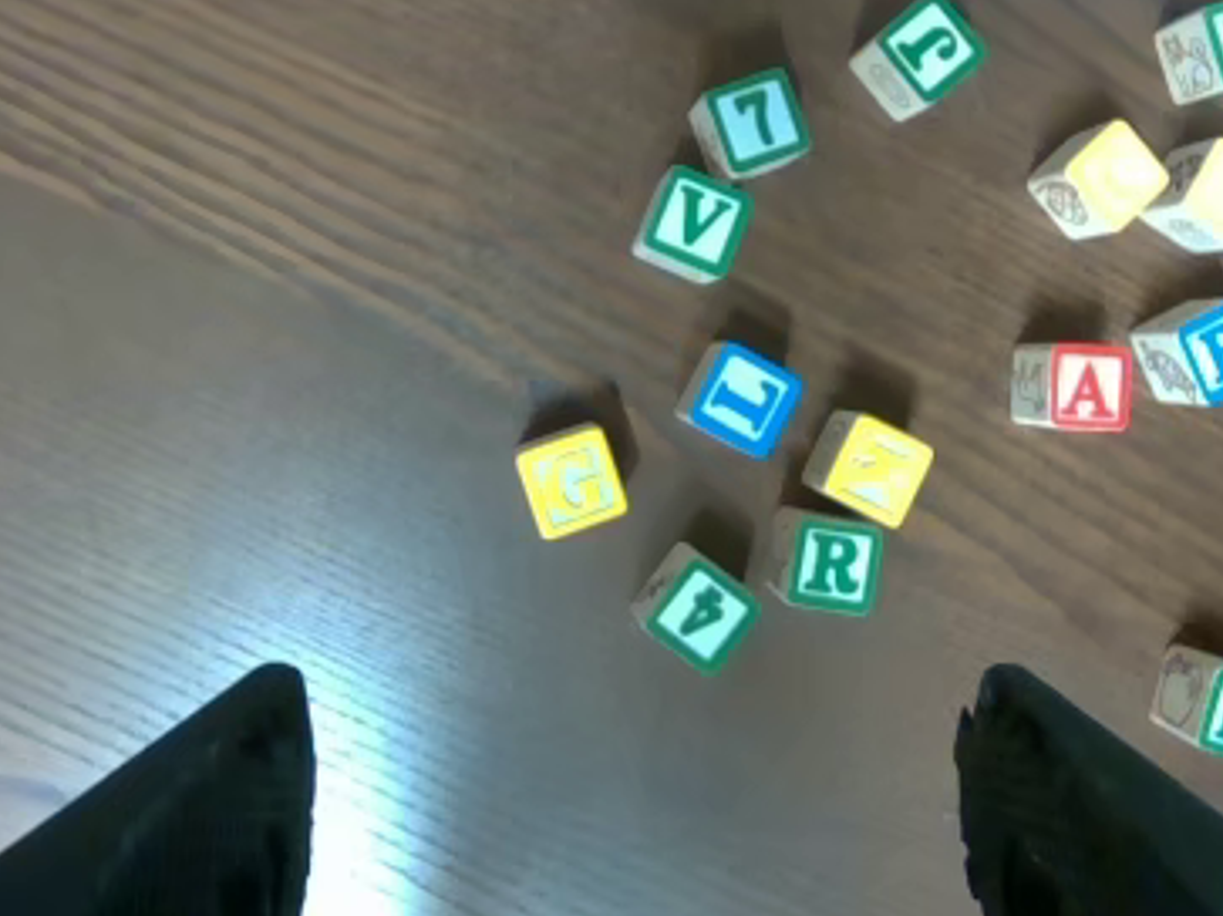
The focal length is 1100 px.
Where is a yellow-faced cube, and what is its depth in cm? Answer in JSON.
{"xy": [564, 463], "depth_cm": 36.0}
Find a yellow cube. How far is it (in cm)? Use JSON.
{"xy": [870, 459], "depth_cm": 37.2}
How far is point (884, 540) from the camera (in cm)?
40.3
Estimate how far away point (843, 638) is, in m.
0.402
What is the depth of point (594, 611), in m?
0.391
